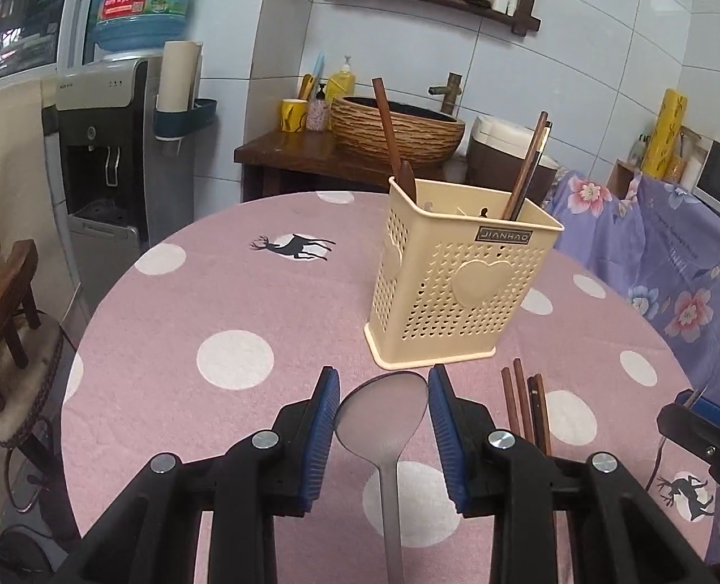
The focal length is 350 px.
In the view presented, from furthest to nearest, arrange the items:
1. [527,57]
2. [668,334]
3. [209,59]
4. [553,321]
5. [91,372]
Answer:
[527,57] > [209,59] > [668,334] > [553,321] > [91,372]

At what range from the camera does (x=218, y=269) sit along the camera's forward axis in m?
0.384

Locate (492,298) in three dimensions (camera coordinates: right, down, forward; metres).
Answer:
(0.113, 0.006, 0.284)

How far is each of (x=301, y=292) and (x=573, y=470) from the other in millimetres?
335

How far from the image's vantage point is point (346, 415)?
0.121 metres

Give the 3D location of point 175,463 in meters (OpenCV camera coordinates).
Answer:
(-0.043, 0.039, 0.065)

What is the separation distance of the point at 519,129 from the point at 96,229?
3.623 feet

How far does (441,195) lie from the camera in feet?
0.920

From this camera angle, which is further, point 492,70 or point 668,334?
point 492,70

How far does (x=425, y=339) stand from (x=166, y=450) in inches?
9.08

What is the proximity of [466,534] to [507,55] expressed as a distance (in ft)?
4.270

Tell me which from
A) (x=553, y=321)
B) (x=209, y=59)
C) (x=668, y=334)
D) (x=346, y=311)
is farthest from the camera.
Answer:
(x=209, y=59)

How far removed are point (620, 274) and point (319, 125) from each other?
1.021 m

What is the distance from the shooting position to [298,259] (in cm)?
42.6

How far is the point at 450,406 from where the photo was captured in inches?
3.59

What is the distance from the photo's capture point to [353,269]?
1.406ft

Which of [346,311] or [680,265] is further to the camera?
[680,265]

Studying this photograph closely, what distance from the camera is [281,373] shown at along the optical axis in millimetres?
283

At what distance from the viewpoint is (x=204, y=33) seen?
669 millimetres

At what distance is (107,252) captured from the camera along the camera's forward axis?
76.1 centimetres

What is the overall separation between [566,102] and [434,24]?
0.557m

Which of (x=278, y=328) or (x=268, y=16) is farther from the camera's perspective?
(x=268, y=16)

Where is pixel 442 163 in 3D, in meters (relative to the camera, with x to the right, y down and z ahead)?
(0.225, -0.358, 0.897)
